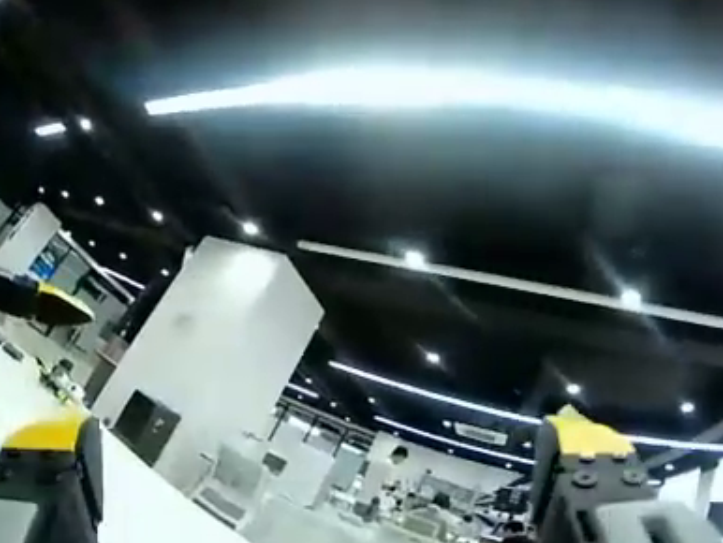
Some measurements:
Of the spot at pixel (368, 394) and the spot at pixel (111, 412), the lower depth value goes to the spot at pixel (111, 412).
Checking the spot at pixel (143, 500) against the spot at pixel (208, 45), the one with less depth is the spot at pixel (143, 500).
The camera is separated from the spot at pixel (452, 266) by 2.9 meters.
The depth of the spot at pixel (551, 251) is 2.6 meters.
The vector from the spot at pixel (208, 45) to the spot at pixel (551, 251) has a length of 2.7 meters.
Looking through the camera, the spot at pixel (398, 223) is about 3.0 meters away.
The 3D distance between the spot at pixel (398, 223) and the spot at pixel (368, 394) comes to 3.4 meters.
